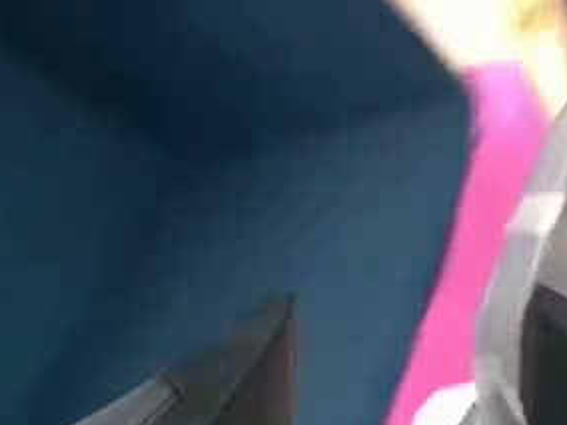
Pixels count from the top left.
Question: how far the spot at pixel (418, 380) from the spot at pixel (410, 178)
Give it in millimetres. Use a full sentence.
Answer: From the spot at pixel (418, 380) to the spot at pixel (410, 178) it is 90 mm.

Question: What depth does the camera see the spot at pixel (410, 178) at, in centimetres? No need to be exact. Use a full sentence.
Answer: The spot at pixel (410, 178) is at a depth of 28 cm.

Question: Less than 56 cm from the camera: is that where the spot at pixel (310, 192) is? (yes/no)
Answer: yes

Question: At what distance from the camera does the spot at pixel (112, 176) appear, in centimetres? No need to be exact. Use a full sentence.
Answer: Along the camera's viewing axis, the spot at pixel (112, 176) is 43 cm out.

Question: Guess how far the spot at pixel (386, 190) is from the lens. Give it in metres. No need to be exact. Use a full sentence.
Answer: Along the camera's viewing axis, the spot at pixel (386, 190) is 0.29 m out.

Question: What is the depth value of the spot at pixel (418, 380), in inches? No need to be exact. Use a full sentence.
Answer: The range from the camera to the spot at pixel (418, 380) is 9 in.

